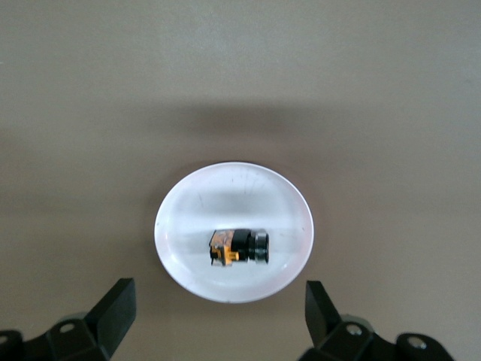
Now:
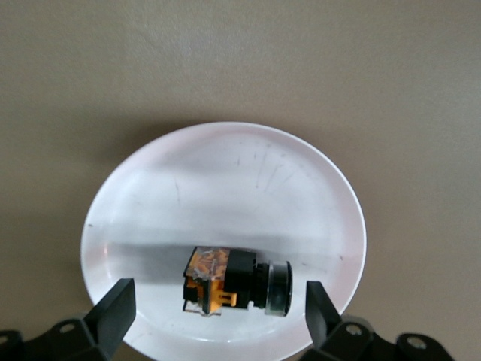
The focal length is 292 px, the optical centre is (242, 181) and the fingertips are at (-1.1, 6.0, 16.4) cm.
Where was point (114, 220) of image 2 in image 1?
[169, 220]
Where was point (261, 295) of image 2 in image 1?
[251, 252]
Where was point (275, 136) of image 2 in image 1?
[250, 166]
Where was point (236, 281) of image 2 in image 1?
[237, 246]
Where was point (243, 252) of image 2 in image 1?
[242, 230]
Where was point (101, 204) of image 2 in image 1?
[161, 212]
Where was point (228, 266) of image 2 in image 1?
[232, 239]
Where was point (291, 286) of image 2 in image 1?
[268, 246]
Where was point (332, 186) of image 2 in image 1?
[289, 189]
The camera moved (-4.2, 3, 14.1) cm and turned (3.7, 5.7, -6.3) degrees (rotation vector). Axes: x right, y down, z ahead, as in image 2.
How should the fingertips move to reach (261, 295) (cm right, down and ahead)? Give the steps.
In image 1: (251, 252)
Lens distortion: small
Without the rotation = (251, 252) rotated by (-3.7, -5.7, 6.3) degrees = (213, 272)
Shift in x = 213 - 261 = -48 px
Pixels from centre = 213 - 242 = -29 px
Depth = (focal length * move right - pixels from centre * move ahead) / shift = (292 * (-4.2) - (-29) * 14.1) / (-48) = (-1226.4 - (-408.9)) / (-48) = -817.5 / (-48) = 17.0 cm
Right of the camera = (x - centre x) * depth / focal length = (261 - 242) * 17.0 / 292 = 1.1 cm
Down from the camera = (y - centre y) * depth / focal length = (295 - 181) * 17.0 / 292 = 6.6 cm
Offset = (right, down, depth) - fingertips = (1.1, 6.6, 17.0) - (-1.1, 6.0, 16.4) = (2.2, 0.6, 0.6) cm
Between the fingers? maybe
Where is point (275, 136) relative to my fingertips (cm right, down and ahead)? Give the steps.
In image 1: (250, 166)
Lens distortion: small
Without the rotation = (250, 166) rotated by (-3.7, -5.7, 6.3) degrees = (222, 184)
Shift in x = 222 - 275 = -53 px
Pixels from centre = 222 - 242 = -20 px
Depth = (focal length * move right - pixels from centre * move ahead) / shift = (292 * (-4.2) - (-20) * 14.1) / (-53) = (-1226.4 - (-282)) / (-53) = -944.4 / (-53) = 17.8 cm
Right of the camera = (x - centre x) * depth / focal length = (275 - 242) * 17.8 / 292 = 2.0 cm
Down from the camera = (y - centre y) * depth / focal length = (136 - 181) * 17.8 / 292 = -2.7 cm
Offset = (right, down, depth) - fingertips = (2.0, -2.7, 17.8) - (-1.1, 6.0, 16.4) = (3.1, -8.7, 1.4) cm
Between the fingers? no
